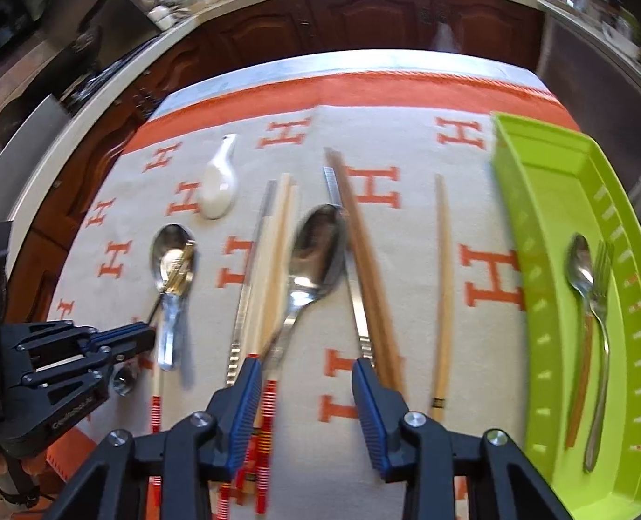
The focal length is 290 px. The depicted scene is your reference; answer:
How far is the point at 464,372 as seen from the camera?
0.14m

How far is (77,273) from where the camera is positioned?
0.855ft

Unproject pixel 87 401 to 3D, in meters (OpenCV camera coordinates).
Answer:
(-0.131, 0.076, 0.105)

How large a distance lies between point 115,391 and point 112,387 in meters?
0.02

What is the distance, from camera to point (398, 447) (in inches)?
2.51

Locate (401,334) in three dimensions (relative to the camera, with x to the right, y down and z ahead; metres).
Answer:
(0.049, 0.044, 0.162)

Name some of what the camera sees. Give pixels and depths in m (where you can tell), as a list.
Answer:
- spoon [583, 268]
- fork [602, 292]
- steel tablespoon [320, 254]: 0.179 m
- green tray [539, 194]: 0.184 m

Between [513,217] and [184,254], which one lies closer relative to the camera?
[513,217]

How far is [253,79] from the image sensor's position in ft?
1.22

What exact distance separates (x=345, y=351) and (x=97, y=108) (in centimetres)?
62.2

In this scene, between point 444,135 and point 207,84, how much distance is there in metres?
0.41

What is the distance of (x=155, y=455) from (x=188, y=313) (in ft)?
0.51

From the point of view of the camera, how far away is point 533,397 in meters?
0.12

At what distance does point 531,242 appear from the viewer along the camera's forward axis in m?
0.14

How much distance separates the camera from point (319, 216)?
0.19 meters

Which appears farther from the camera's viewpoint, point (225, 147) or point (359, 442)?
point (225, 147)

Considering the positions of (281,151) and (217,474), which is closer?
(217,474)

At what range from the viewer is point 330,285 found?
180 mm
